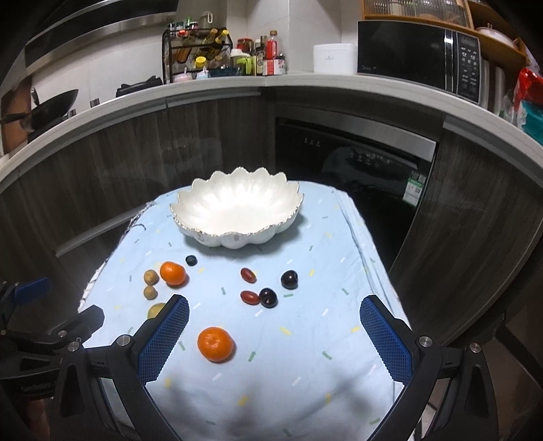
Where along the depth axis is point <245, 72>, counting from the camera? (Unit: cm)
73.4

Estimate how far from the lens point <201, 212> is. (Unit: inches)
18.8

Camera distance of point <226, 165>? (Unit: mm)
766

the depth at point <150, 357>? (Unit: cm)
6.2

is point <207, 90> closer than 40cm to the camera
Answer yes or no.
No.

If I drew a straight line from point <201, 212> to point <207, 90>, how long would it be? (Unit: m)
0.438

